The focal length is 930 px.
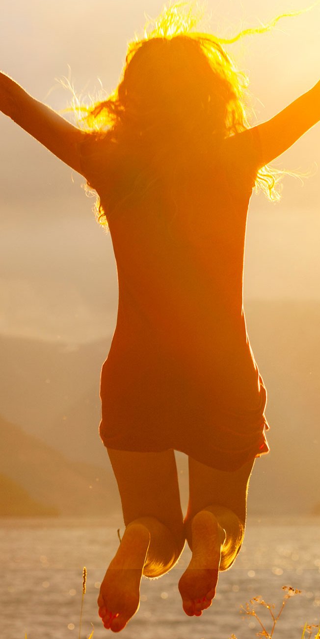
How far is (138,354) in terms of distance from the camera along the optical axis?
158 inches

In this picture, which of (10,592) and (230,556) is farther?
(10,592)

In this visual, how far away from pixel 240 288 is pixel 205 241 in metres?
0.28

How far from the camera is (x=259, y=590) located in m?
69.4

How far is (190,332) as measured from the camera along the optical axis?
13.0 ft

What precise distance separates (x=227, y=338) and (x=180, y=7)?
1.78m

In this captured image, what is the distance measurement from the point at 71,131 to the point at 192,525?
6.06 feet

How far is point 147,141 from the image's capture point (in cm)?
416

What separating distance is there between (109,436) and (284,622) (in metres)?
48.5

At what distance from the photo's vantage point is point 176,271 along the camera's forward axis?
4.03 metres

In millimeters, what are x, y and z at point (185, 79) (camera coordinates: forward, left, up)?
(4242, -115, 1099)

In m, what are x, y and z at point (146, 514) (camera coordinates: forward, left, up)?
(4.20, 0.06, -0.88)

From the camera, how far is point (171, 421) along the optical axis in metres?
4.04

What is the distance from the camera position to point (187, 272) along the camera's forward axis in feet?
13.3

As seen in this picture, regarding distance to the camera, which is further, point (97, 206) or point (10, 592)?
point (10, 592)

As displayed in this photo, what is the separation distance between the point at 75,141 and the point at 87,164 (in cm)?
15

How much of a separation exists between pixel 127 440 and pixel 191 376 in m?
0.41

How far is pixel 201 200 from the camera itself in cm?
410

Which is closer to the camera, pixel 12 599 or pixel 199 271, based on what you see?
pixel 199 271

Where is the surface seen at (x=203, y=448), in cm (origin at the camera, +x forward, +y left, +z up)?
(404, -19, -56)

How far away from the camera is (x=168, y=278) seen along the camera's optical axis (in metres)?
4.03
